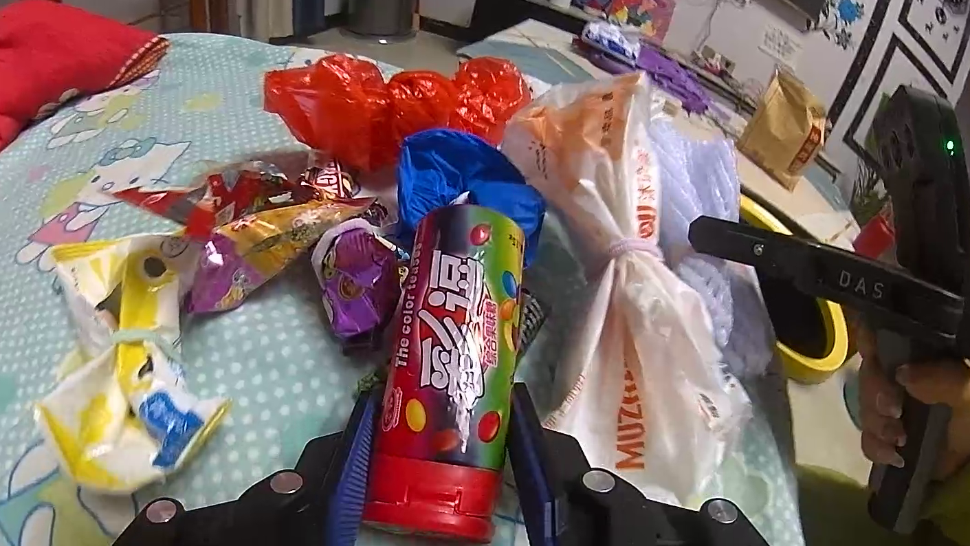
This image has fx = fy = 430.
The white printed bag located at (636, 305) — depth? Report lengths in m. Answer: 0.120
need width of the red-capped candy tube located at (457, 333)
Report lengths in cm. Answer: 3.2
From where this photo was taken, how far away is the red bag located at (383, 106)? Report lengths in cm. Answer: 17.6
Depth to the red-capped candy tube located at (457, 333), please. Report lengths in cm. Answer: 10.4
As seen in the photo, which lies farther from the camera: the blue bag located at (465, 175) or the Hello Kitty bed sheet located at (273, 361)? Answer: blue bag
